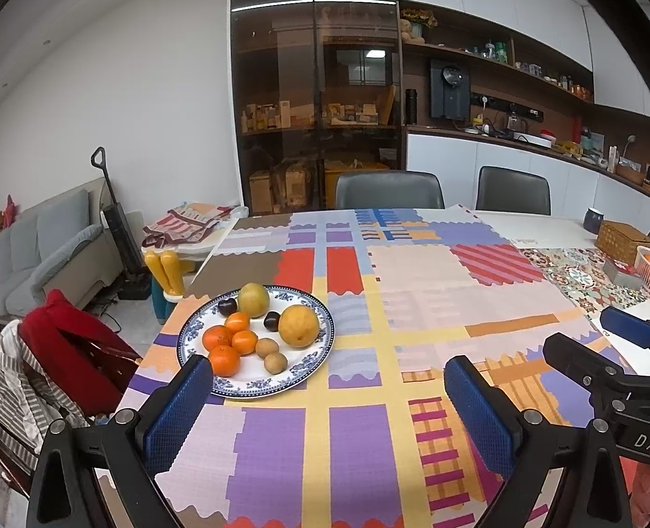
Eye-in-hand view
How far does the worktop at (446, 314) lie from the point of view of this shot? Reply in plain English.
The worktop at (446, 314) sits 40.3 cm from the camera.
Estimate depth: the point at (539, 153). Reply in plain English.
The point at (539, 153) lies at roughly 120.0 cm from the camera.
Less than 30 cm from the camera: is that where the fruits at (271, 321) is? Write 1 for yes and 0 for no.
0
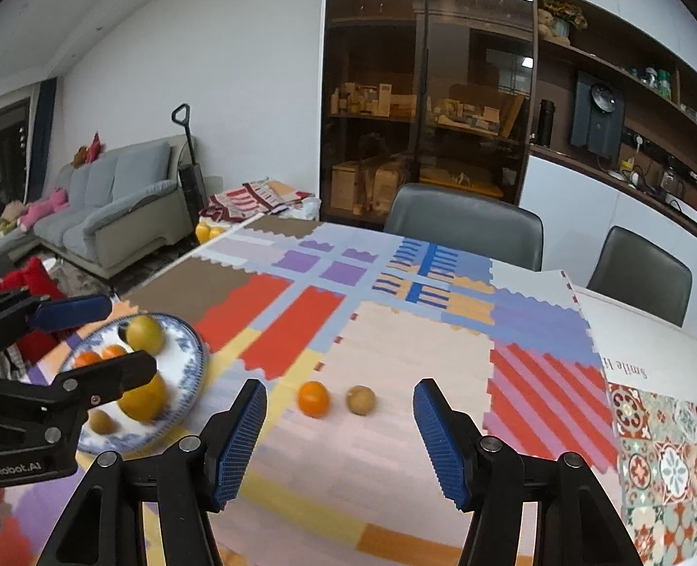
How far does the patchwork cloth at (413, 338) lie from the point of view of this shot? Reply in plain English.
The patchwork cloth at (413, 338) sits 37.6 cm from the camera.
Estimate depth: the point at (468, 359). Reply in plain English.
The point at (468, 359) lies at roughly 34.5 cm from the camera.
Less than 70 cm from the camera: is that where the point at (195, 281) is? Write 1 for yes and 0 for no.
1
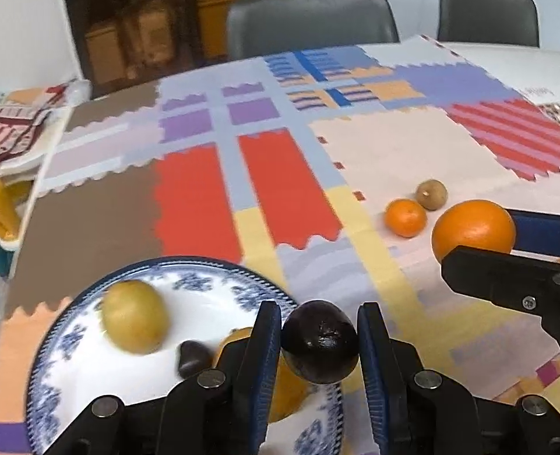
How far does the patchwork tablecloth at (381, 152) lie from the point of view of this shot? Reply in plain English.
The patchwork tablecloth at (381, 152) sits 37.7 cm from the camera.
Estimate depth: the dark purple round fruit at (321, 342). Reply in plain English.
The dark purple round fruit at (321, 342) lies at roughly 11.5 cm from the camera.
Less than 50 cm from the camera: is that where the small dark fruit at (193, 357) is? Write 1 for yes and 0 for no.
1
